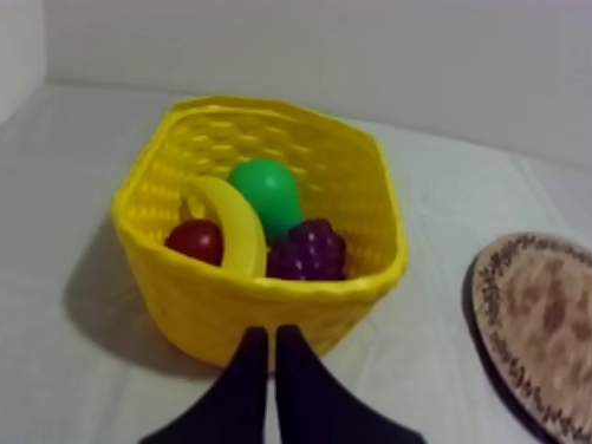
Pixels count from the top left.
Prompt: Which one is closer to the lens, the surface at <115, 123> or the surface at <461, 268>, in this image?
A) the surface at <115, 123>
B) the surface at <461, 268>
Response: B) the surface at <461, 268>

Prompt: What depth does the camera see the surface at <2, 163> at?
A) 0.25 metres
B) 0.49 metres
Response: B) 0.49 metres

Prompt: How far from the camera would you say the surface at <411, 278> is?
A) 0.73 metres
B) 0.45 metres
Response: B) 0.45 metres

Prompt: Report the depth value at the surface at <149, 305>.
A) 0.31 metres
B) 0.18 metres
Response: A) 0.31 metres

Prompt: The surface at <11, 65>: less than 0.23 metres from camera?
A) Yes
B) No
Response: B) No

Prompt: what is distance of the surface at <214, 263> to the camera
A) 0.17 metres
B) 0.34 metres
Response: B) 0.34 metres

